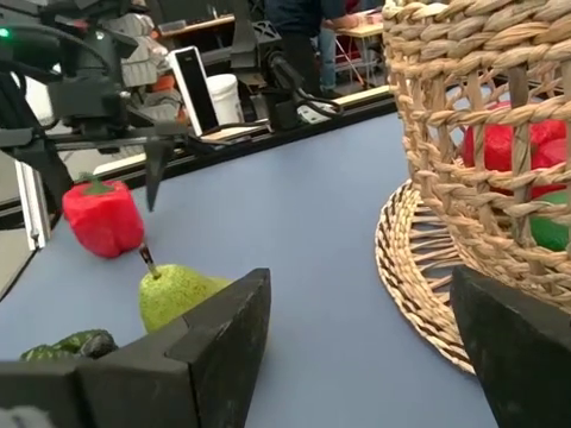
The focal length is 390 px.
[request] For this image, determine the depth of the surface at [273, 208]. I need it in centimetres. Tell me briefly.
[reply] It's roughly 43.8 centimetres from the lens.
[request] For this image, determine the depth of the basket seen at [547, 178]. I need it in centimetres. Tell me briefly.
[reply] It's roughly 14.5 centimetres from the lens.
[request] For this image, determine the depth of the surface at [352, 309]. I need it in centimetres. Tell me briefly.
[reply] It's roughly 27.6 centimetres from the lens.
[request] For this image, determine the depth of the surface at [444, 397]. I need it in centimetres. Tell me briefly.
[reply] It's roughly 20.2 centimetres from the lens.
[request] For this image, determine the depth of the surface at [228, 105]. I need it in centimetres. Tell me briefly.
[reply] It's roughly 251.3 centimetres from the lens.
